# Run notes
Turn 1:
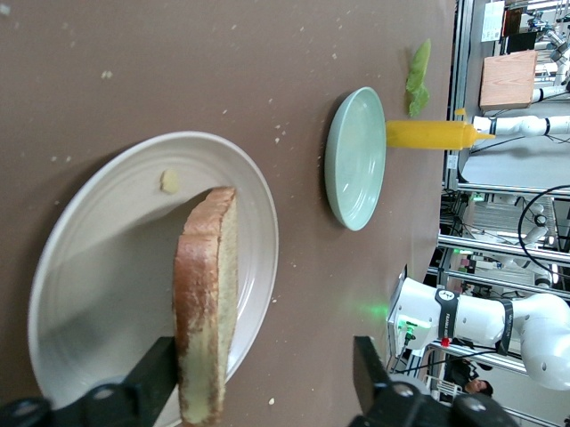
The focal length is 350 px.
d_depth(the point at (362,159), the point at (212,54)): 27.7 cm.
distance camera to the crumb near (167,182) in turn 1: 22.9 cm.
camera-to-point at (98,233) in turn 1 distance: 19.0 cm.
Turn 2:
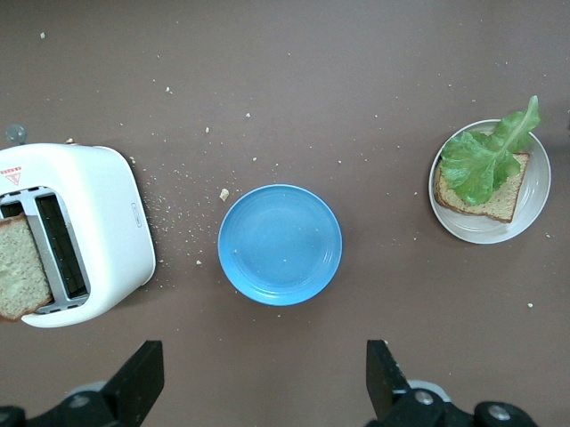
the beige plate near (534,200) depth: 55.7 cm.
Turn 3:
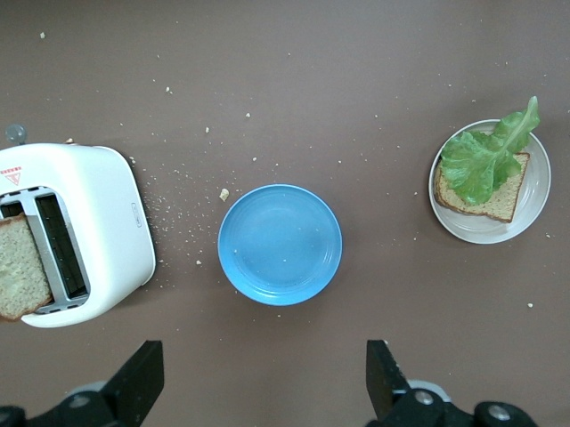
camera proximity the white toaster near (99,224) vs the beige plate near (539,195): The white toaster.
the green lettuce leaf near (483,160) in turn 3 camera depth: 51.6 cm.
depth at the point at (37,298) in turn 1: 16.3 cm.
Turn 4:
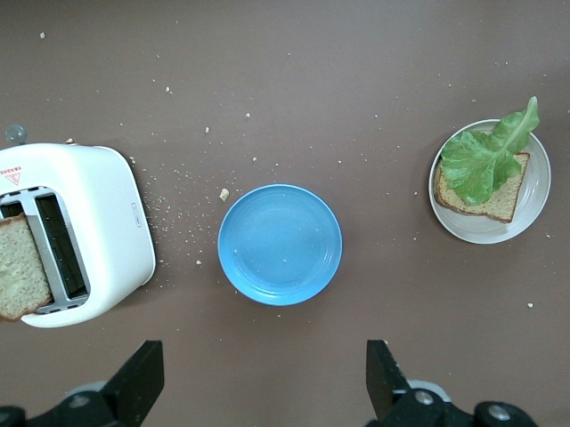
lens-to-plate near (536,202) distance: 55.6 cm.
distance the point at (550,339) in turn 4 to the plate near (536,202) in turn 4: 25.3 cm.
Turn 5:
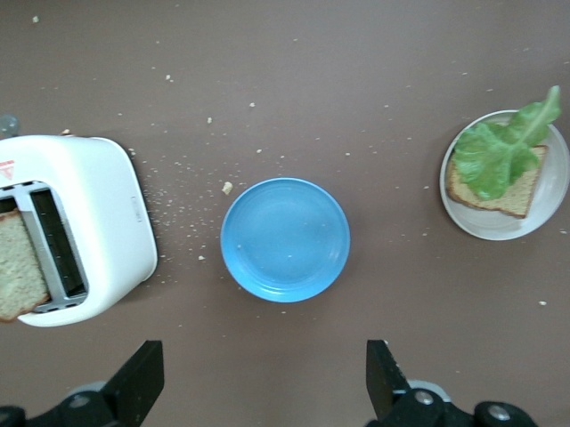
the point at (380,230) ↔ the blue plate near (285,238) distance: 15.4 cm.
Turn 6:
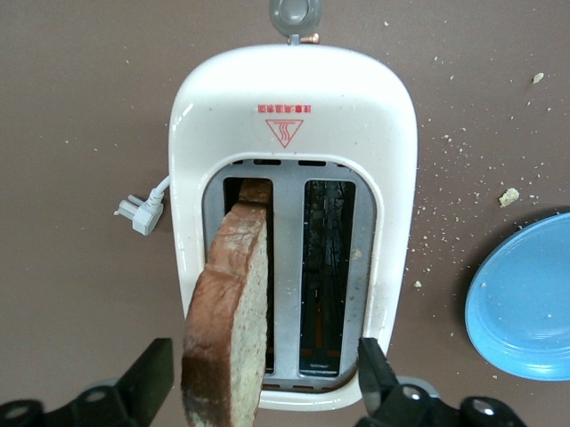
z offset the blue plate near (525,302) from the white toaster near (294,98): 20.7 cm.
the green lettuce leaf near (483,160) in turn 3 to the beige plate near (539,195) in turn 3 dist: 13.0 cm.
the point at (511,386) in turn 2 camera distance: 61.6 cm.
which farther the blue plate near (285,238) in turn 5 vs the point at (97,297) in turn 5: The blue plate near (285,238) in turn 5.
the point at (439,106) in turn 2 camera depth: 54.9 cm.
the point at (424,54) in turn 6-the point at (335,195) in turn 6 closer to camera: The point at (335,195) in turn 6.
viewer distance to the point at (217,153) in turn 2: 55.1 cm.
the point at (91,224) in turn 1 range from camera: 18.6 cm.
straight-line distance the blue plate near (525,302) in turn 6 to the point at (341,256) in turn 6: 28.5 cm.
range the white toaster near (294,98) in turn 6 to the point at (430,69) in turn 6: 19.7 cm.
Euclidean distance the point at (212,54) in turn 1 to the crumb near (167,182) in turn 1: 10.6 cm.
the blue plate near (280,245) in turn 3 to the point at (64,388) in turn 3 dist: 46.0 cm.
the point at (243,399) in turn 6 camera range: 15.1 cm.
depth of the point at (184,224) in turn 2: 56.6 cm.
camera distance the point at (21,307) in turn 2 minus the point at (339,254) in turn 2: -18.1 cm.
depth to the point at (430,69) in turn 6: 29.2 cm.
